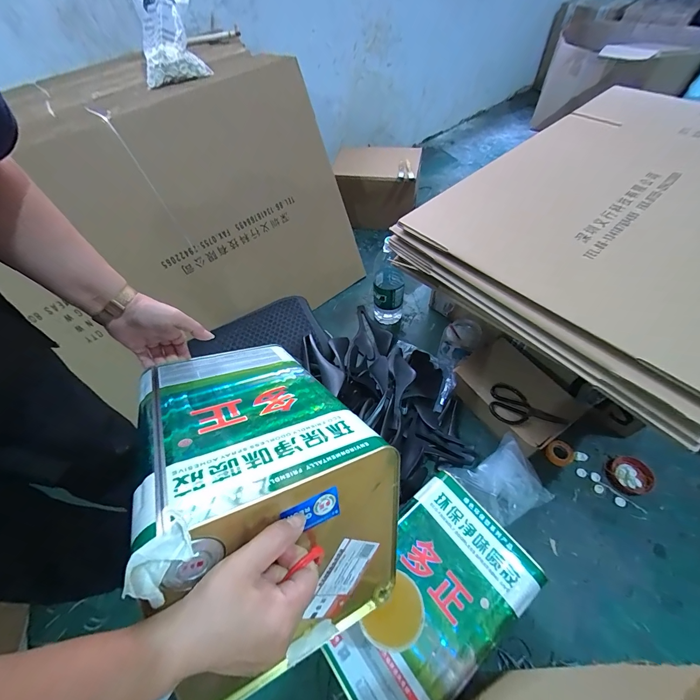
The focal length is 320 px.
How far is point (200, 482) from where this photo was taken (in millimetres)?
280

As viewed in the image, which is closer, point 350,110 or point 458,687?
point 458,687

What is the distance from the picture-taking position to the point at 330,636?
362 millimetres

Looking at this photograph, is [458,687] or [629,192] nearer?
[458,687]

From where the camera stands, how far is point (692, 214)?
815 millimetres

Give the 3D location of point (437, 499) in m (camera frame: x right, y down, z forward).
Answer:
(0.165, 0.281, 0.612)

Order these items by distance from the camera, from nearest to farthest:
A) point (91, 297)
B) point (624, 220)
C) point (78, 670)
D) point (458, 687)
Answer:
point (78, 670) → point (91, 297) → point (458, 687) → point (624, 220)

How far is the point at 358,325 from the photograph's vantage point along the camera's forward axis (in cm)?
121.0

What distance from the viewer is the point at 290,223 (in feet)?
3.576

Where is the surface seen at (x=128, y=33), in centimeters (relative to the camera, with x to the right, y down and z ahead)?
(-61.8, -88.2, 90.4)

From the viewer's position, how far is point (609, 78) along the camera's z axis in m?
1.363

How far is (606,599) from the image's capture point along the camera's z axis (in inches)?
26.43

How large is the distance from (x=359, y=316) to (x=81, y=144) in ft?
2.906

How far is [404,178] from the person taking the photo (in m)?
1.310

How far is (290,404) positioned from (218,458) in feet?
0.366

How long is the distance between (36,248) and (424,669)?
0.751 metres

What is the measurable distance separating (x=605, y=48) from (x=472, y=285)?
3.971 ft

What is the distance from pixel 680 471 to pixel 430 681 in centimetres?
77.5

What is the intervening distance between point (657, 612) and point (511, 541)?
0.392 metres

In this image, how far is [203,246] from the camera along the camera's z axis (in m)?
0.953

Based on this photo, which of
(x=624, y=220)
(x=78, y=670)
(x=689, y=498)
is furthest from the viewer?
(x=689, y=498)

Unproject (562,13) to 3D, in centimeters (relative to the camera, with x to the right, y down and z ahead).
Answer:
(99.7, -158.0, 152.6)

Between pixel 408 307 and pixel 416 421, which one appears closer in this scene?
pixel 416 421
